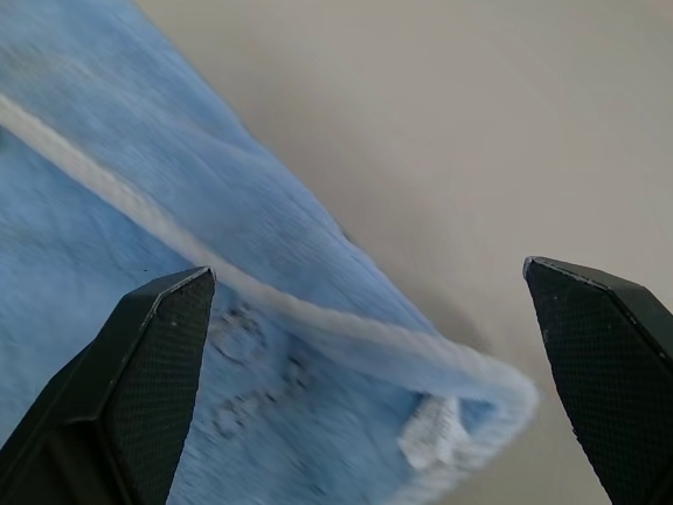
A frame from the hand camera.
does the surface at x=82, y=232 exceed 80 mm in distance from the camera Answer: Yes.
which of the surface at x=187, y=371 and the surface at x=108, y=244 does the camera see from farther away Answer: The surface at x=108, y=244.
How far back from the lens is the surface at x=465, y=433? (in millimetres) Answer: 119 mm.
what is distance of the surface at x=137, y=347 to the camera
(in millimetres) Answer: 66 mm.
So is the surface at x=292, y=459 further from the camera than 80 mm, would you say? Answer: Yes.
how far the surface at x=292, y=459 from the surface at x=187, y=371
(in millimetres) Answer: 50 mm.
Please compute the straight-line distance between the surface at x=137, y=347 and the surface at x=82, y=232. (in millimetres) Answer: 92 mm.
